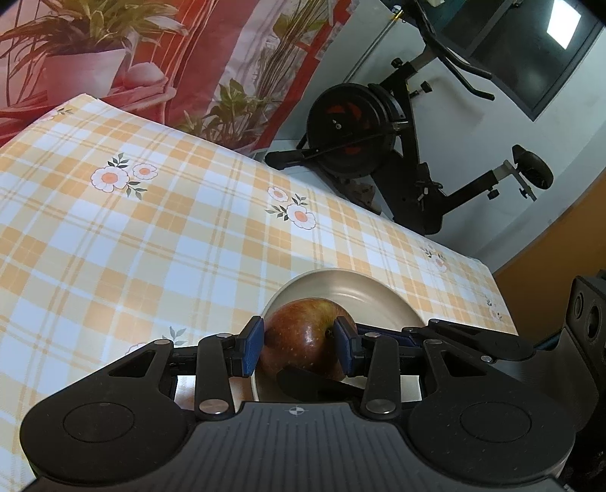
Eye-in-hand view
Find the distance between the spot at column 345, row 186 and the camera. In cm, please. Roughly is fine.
142 centimetres
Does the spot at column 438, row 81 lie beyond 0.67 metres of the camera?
Yes
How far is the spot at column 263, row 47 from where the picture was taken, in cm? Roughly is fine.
53 centimetres
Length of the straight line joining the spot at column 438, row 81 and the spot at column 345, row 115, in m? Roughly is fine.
0.55 metres
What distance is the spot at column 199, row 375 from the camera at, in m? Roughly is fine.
0.07 metres
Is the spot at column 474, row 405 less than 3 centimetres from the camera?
No
